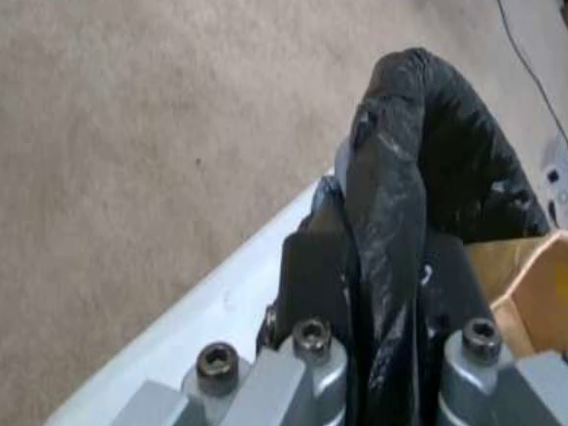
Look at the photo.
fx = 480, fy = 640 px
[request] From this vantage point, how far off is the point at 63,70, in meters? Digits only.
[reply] 0.591
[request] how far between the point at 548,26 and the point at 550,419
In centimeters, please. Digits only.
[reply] 289.1
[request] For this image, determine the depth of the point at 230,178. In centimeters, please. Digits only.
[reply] 69.3
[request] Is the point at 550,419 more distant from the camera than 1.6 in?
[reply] Yes.
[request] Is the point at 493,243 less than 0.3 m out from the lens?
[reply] Yes.
